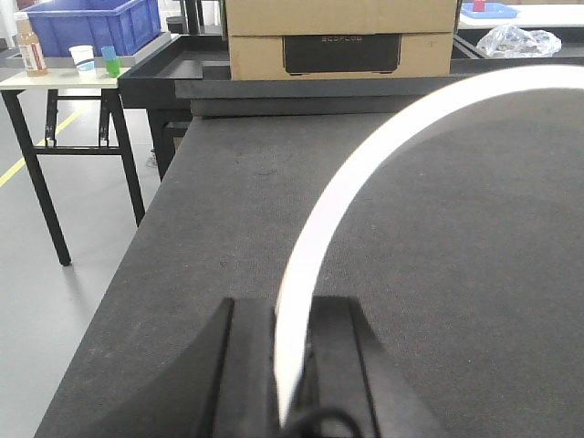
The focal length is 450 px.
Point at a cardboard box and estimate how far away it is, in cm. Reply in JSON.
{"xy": [280, 38], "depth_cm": 94.9}
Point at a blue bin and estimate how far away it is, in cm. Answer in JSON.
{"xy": [124, 25], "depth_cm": 159.4}
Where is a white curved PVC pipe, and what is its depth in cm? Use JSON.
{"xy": [512, 93], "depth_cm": 11.6}
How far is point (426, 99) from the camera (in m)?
0.12
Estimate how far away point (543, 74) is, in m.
0.12
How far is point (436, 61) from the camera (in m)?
0.96
